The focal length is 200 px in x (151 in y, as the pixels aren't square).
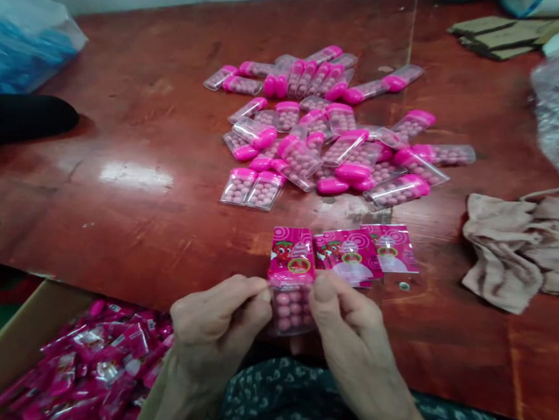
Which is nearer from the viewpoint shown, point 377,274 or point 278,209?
point 377,274

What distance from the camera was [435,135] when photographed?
301mm

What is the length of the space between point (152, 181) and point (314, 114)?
27.9 cm

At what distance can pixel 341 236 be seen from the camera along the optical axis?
23.3 cm

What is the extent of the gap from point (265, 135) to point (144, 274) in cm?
29.1

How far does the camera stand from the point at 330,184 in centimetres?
26.9

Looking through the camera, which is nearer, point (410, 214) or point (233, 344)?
point (233, 344)

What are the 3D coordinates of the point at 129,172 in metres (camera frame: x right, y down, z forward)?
(-0.243, -0.080, 0.310)

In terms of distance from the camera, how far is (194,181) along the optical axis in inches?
11.55

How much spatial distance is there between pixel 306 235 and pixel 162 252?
19.5 cm

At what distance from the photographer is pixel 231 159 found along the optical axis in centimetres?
30.6

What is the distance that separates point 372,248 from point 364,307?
0.320ft

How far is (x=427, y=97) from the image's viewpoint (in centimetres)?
32.9

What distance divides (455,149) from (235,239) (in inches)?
12.78

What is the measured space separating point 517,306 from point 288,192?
26.9 cm

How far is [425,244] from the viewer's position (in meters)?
0.240

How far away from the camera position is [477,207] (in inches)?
9.69

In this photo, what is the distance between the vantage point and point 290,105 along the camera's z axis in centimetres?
32.5

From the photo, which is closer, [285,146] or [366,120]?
[285,146]

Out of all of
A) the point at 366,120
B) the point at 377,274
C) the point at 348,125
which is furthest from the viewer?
the point at 366,120

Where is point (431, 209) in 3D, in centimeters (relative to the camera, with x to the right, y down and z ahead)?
(18.5, -0.1, 25.6)

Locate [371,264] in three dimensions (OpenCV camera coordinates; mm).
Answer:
(97, 77, 220)

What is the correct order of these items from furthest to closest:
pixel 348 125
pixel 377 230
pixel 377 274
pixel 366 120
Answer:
pixel 366 120 → pixel 348 125 → pixel 377 230 → pixel 377 274
